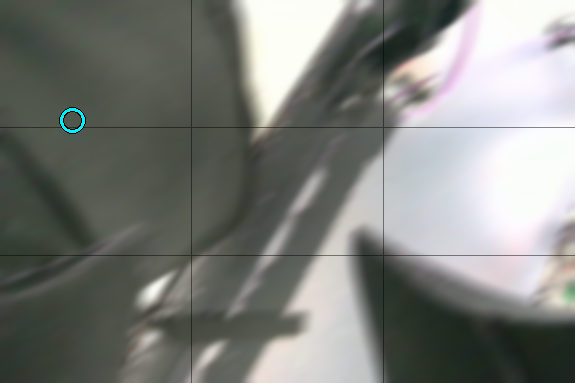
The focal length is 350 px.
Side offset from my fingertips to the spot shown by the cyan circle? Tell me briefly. 13.6 cm left.
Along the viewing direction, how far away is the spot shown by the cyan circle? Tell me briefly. Around 24.9 cm.
